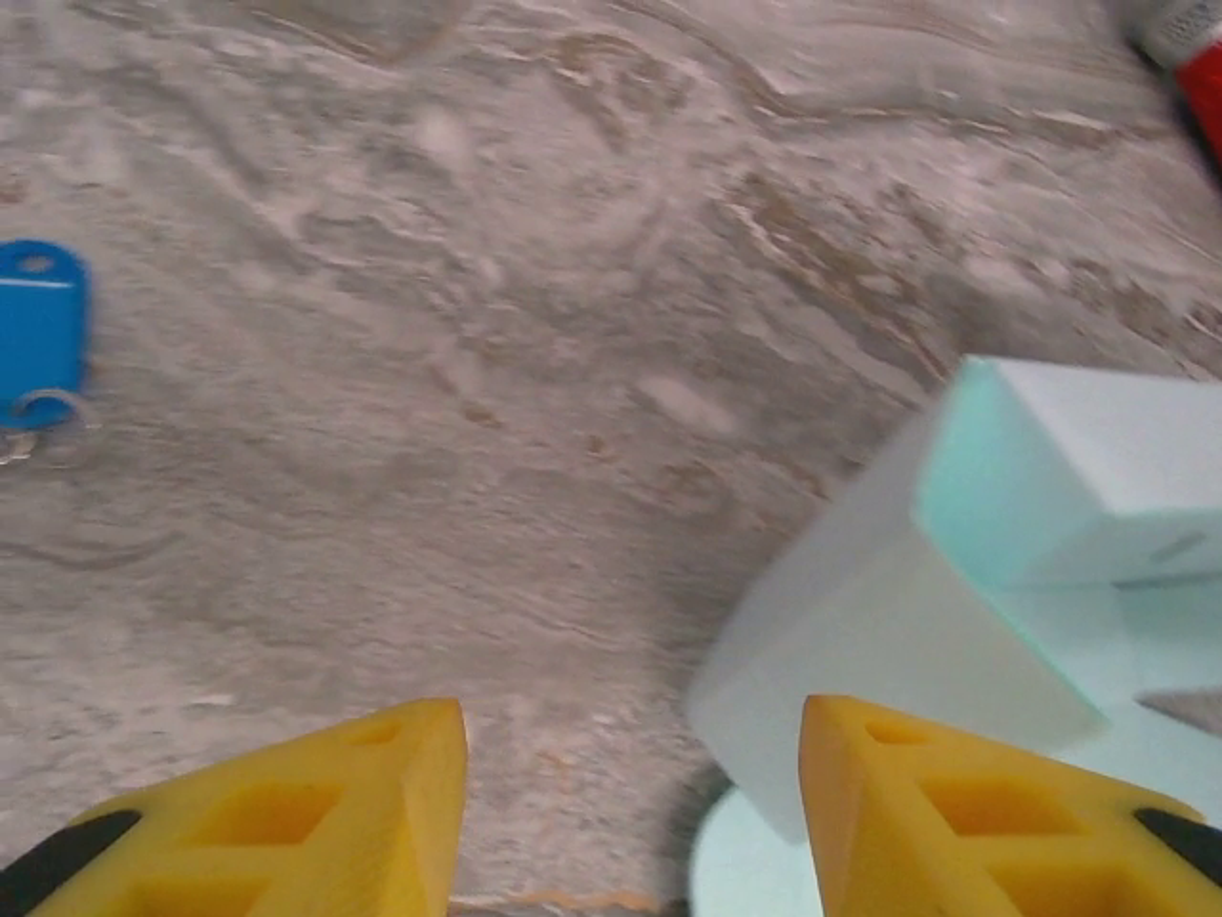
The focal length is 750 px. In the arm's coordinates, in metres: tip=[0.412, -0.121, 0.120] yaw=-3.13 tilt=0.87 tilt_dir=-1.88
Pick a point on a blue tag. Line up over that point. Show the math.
Blue tag: pixel (44, 277)
Spot straight below the gripper: (489, 743)
Offset right in the image ≈ -0.114 m
Offset up in the image ≈ 0.103 m
Image right, in the arm's axes = (cos(yaw), sin(yaw)) = (cos(-3.13), sin(-3.13)) = (-1.000, -0.012)
Image up, in the arm's axes = (-sin(yaw), cos(yaw)) = (0.012, -1.000)
Move = offset right × image right + offset up × image up = -0.114 × (-1.000, -0.012) + 0.103 × (0.012, -1.000) = (0.115, -0.102) m
New position = tip + move = (0.412, -0.121) + (0.115, -0.102) = (0.527, -0.223) m
Length of the move = √(0.115² + (-0.102)²) = 0.154 m
Lined up before moving (within 0.02 m)? 0.154 ≥ 0.02, so no
